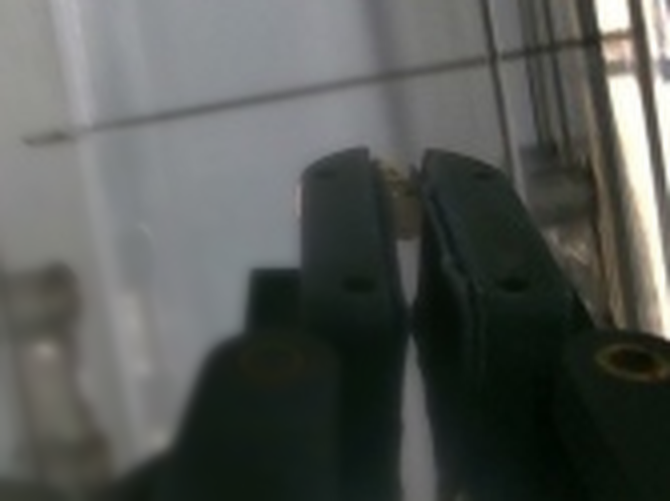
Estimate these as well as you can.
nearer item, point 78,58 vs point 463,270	point 463,270
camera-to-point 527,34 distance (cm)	18.3
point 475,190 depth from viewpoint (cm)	9.6
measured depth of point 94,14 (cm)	19.7
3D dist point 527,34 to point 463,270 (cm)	11.5
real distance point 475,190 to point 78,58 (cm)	13.3
